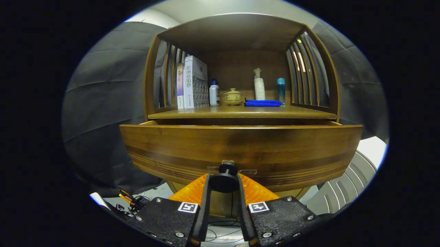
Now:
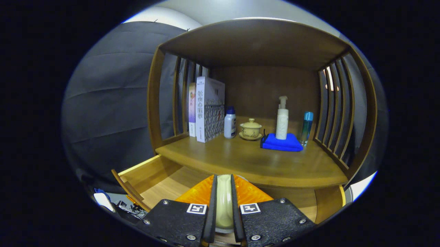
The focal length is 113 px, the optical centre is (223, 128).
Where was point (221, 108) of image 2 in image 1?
[205, 84]
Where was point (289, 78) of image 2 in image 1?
[260, 57]
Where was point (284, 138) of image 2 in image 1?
[263, 99]
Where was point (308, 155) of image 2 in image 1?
[288, 108]
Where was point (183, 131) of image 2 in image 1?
[172, 104]
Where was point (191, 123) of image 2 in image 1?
[179, 96]
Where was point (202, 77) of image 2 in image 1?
[190, 56]
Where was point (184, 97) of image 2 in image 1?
[173, 76]
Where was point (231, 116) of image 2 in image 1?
[215, 86]
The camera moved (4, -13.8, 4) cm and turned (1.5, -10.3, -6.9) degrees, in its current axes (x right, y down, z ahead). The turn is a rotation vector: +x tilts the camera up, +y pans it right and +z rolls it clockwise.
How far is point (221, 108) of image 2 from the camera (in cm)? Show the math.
In image 1: (205, 84)
Lens distortion: too large to triangulate
Estimated depth ≈ 46.7 cm
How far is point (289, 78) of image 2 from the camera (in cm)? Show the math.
In image 1: (260, 57)
Lens distortion: too large to triangulate
Estimated depth ≈ 39.4 cm
